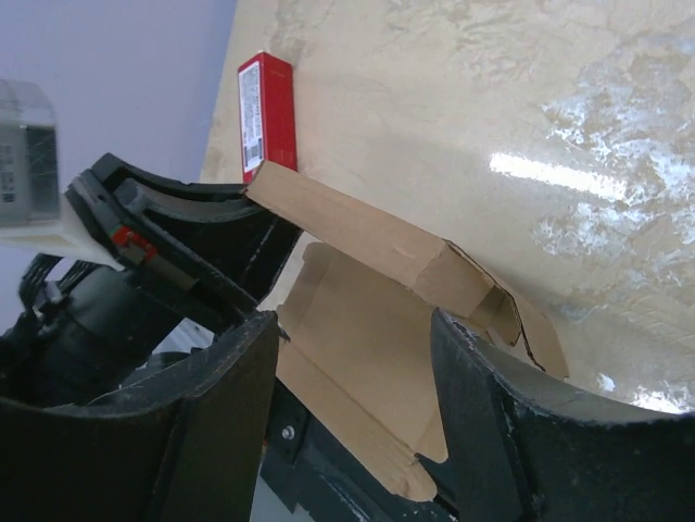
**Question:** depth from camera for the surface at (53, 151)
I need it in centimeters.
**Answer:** Its depth is about 14cm.

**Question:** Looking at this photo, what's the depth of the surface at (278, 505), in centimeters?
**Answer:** Around 46cm.

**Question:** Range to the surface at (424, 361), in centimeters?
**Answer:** About 25cm.

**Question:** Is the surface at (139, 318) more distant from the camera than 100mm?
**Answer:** yes

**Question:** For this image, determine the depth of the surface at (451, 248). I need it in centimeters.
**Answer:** Estimated at 16cm.

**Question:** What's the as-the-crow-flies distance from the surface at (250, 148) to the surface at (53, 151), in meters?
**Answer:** About 0.34m, straight-line.

